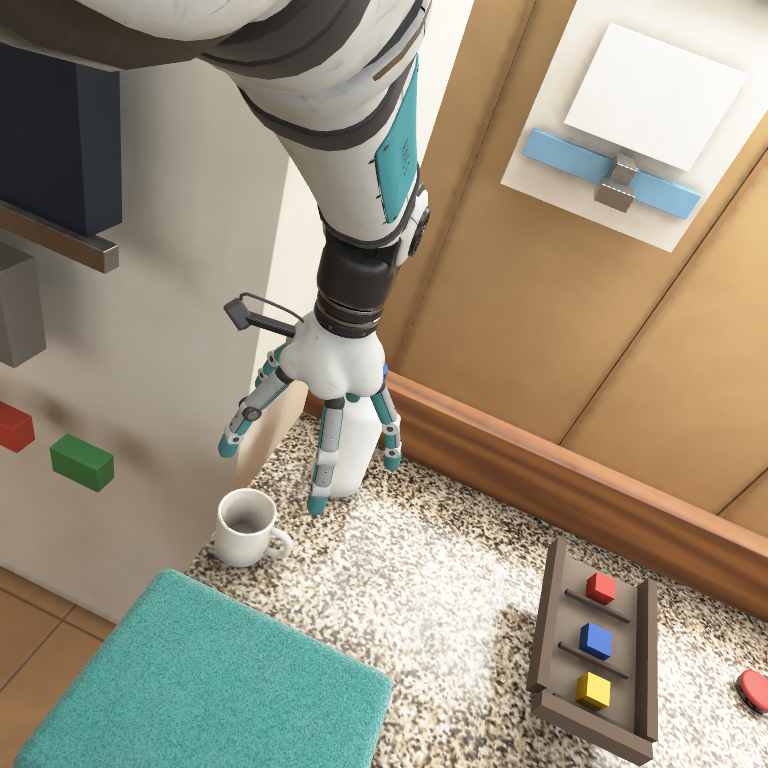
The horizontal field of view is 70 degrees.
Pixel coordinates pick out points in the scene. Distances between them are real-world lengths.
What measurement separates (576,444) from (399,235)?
2.454 m

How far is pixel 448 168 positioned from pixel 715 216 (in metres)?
0.972

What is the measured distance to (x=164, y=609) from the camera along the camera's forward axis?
2.204 feet

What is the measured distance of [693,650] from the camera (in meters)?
0.900

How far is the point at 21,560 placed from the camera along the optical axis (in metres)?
1.488

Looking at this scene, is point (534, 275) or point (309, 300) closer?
point (309, 300)

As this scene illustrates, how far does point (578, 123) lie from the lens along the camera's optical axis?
1.667m

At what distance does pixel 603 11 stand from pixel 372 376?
5.308ft

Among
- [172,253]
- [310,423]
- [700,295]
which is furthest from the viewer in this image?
[700,295]

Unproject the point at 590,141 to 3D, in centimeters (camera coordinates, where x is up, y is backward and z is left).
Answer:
(76.9, -173.6, -65.5)

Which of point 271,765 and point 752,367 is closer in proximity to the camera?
point 271,765

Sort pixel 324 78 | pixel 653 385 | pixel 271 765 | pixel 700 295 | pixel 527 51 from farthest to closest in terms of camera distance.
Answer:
pixel 653 385 → pixel 700 295 → pixel 527 51 → pixel 271 765 → pixel 324 78

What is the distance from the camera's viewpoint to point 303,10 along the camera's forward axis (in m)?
0.109

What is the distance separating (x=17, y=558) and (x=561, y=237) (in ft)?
6.857

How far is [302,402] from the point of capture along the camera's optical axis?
127.7 centimetres

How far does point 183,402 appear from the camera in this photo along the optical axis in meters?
0.929

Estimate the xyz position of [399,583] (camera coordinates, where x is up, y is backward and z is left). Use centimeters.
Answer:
(-30.7, -84.1, -2.4)

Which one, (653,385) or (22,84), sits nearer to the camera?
(22,84)

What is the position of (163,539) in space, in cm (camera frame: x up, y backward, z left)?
(-33.9, -119.4, 48.1)

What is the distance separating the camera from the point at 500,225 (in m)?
2.184

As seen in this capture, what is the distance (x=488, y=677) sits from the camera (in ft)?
2.523

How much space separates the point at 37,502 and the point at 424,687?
103.3 centimetres

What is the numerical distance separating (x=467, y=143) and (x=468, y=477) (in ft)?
4.932
